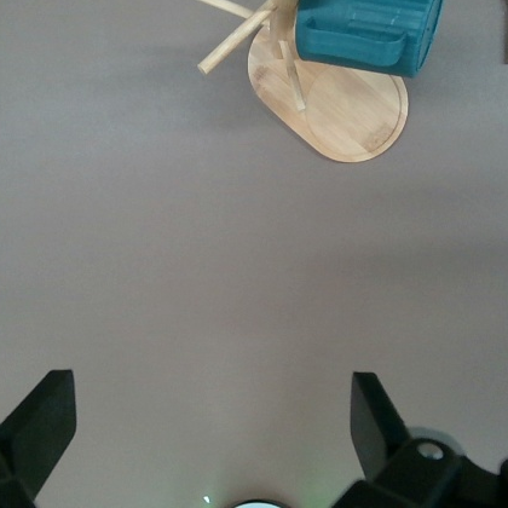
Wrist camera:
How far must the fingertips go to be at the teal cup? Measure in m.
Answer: 0.297 metres.
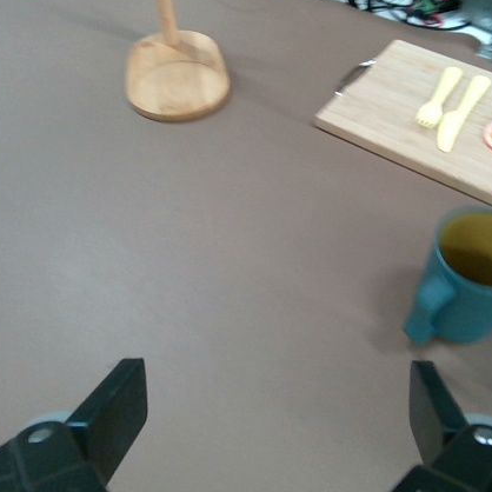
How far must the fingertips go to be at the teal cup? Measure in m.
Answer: 0.298 metres.
